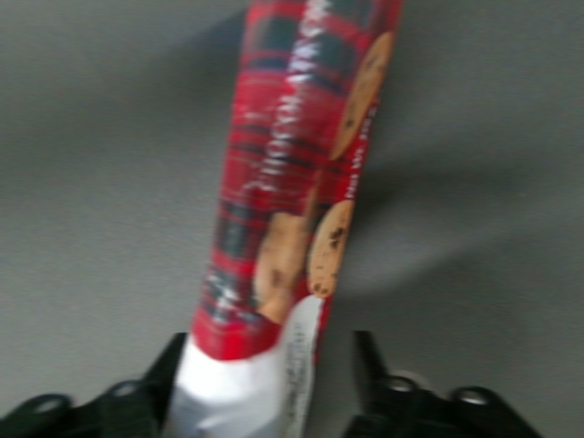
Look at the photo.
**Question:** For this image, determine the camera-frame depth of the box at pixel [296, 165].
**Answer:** 9.1 cm

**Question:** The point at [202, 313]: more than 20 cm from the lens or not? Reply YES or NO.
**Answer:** NO

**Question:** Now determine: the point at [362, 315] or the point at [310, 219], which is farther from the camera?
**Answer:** the point at [362, 315]

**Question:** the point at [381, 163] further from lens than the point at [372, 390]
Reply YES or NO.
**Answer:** YES

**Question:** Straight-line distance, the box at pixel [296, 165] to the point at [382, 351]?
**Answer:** 13.6 cm

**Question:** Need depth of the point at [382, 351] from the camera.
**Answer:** 19.1 cm

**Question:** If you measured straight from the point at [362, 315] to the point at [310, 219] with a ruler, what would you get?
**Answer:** 10.9 cm

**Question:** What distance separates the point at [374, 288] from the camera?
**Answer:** 18.9 cm

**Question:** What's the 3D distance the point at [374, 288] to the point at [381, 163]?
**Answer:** 6.1 cm

